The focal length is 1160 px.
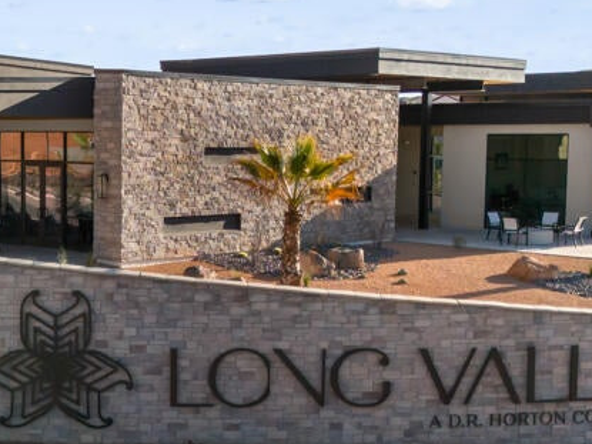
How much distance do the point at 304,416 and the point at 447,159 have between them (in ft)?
69.1

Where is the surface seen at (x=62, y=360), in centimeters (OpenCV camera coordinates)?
(-315, 187, 1540)

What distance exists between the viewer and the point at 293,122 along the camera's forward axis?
2750 cm

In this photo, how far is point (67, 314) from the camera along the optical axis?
15381 millimetres

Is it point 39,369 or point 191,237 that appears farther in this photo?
point 191,237

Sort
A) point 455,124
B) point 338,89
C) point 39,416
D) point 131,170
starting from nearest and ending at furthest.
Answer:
1. point 39,416
2. point 131,170
3. point 338,89
4. point 455,124

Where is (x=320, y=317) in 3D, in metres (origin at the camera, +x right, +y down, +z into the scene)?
(0.31, 1.27, 15.62)

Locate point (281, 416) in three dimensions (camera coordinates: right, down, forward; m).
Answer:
(-0.20, 2.60, 15.62)

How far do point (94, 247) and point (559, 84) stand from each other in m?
19.2

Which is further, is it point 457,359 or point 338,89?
point 338,89

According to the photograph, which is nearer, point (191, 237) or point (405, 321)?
point (405, 321)

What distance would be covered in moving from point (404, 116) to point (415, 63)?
4.38 meters

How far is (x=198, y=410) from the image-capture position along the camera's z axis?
15.5 metres

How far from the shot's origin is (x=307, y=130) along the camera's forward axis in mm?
27914

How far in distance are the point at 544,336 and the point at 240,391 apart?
420 centimetres

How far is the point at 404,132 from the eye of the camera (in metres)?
36.5

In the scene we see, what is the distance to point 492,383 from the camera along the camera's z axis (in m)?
16.1

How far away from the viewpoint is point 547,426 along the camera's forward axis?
16.3 m

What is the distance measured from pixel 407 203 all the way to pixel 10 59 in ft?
48.6

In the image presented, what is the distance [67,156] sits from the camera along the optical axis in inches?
1046

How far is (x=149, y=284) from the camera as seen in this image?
15431 millimetres

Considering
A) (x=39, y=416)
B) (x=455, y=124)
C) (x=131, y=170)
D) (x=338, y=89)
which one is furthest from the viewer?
(x=455, y=124)

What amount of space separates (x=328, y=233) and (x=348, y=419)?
12951 millimetres
